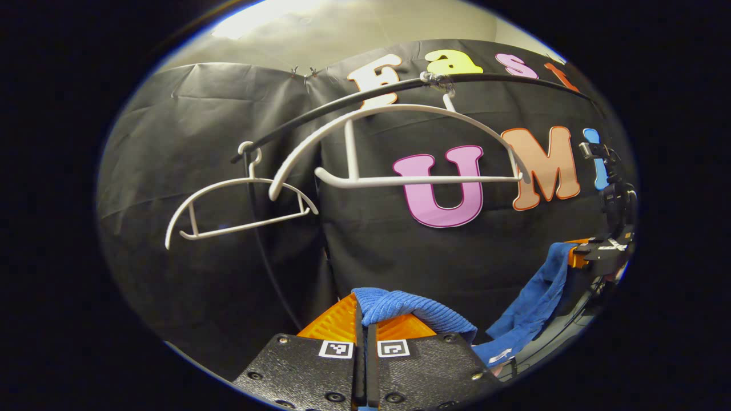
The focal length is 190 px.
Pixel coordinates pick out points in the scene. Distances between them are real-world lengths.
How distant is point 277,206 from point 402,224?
43.3 cm

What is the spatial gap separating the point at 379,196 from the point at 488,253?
44.3cm

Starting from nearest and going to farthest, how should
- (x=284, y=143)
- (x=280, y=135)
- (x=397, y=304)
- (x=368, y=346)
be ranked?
(x=368, y=346), (x=397, y=304), (x=280, y=135), (x=284, y=143)

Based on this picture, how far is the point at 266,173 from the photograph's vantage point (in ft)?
1.77

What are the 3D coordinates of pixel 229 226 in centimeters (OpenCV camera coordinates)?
(-33.6, 5.3, 36.6)

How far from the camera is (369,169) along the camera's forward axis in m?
0.67

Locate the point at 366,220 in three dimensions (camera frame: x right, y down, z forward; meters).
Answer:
(0.008, 0.055, 0.673)

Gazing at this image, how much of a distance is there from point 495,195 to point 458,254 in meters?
0.24

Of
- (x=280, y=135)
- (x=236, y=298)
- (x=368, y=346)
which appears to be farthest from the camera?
(x=236, y=298)

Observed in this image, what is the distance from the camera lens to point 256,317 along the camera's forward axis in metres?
0.36

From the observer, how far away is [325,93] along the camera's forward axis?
75.4 centimetres

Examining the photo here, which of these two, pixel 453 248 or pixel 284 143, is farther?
pixel 284 143

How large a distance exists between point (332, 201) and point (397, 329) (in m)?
0.69

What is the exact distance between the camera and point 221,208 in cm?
35.4

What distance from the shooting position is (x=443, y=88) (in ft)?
0.60

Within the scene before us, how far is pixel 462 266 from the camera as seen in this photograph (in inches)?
20.24

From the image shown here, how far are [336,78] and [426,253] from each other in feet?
3.32

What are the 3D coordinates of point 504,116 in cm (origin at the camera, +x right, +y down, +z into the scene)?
(47.0, -34.8, 40.0)

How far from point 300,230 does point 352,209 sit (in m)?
0.22

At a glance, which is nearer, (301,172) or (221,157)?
(221,157)

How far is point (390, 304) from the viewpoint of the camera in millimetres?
94

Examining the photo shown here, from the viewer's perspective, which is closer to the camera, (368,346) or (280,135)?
(368,346)

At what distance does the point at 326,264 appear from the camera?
734 mm
